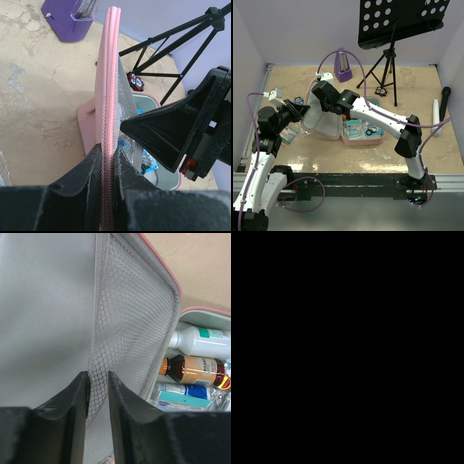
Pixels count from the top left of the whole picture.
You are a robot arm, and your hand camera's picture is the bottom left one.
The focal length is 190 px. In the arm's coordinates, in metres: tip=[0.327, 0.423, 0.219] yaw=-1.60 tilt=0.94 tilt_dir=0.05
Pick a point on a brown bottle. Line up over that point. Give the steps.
Brown bottle: pixel (193, 370)
Going straight down, the gripper lands at: (99, 375)
Gap right in the image ≈ 0.127 m
Gap up in the image ≈ 0.001 m
Image right, in the arm's axes = (cos(yaw), sin(yaw)) = (cos(-1.60), sin(-1.60)) = (-0.029, -1.000)
Image up, in the arm's axes = (-sin(yaw), cos(yaw)) = (1.000, -0.029)
Move = gap right · image right + gap up · image up = 0.127 · (-0.029, -1.000) + 0.001 · (1.000, -0.029) = (-0.003, -0.127) m
Target = tip + move = (0.327, 0.423) + (-0.003, -0.127) = (0.324, 0.296) m
Length of the move = √((-0.003)² + (-0.127)²) = 0.127 m
Lined up already (within 0.02 m)? 0.127 ≥ 0.02, so no
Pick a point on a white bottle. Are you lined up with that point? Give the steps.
White bottle: pixel (203, 341)
Going straight down, the gripper lands at: (99, 375)
Gap right in the image ≈ 0.141 m
Gap up in the image ≈ 0.044 m
Image right, in the arm's axes = (cos(yaw), sin(yaw)) = (cos(-1.60), sin(-1.60)) = (-0.029, -1.000)
Image up, in the arm's axes = (-sin(yaw), cos(yaw)) = (1.000, -0.029)
Move = gap right · image right + gap up · image up = 0.141 · (-0.029, -1.000) + 0.044 · (1.000, -0.029) = (0.040, -0.142) m
Target = tip + move = (0.327, 0.423) + (0.040, -0.142) = (0.367, 0.281) m
Length of the move = √(0.040² + (-0.142)²) = 0.148 m
Lined up (within 0.02 m)? 0.148 ≥ 0.02, so no
